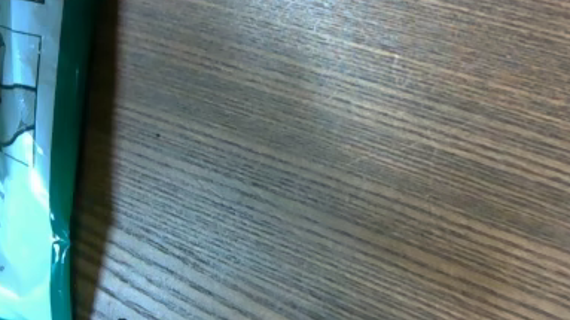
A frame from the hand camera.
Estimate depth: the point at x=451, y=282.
Around 11.8 cm.
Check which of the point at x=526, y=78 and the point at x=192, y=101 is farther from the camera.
The point at x=192, y=101.
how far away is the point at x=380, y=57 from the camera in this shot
Around 12.2 cm.
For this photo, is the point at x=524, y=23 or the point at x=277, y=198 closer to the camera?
The point at x=524, y=23.
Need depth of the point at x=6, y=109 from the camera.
Around 15.8 cm.
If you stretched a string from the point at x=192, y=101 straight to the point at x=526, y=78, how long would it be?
Around 9.2 cm.
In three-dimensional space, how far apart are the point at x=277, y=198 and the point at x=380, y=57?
Around 4.8 cm.
